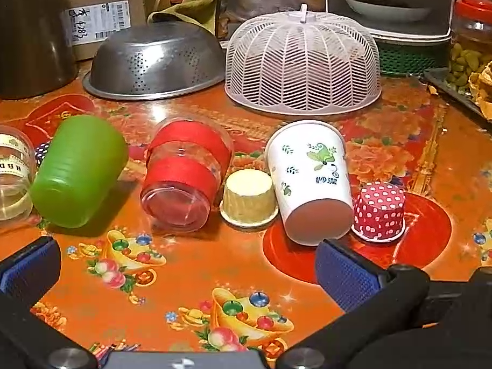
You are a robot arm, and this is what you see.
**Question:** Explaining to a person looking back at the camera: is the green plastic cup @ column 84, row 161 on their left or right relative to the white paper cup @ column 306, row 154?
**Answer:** right

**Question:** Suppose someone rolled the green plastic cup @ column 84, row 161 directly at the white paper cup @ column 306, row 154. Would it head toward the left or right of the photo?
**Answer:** right

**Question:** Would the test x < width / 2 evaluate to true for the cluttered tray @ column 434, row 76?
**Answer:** no

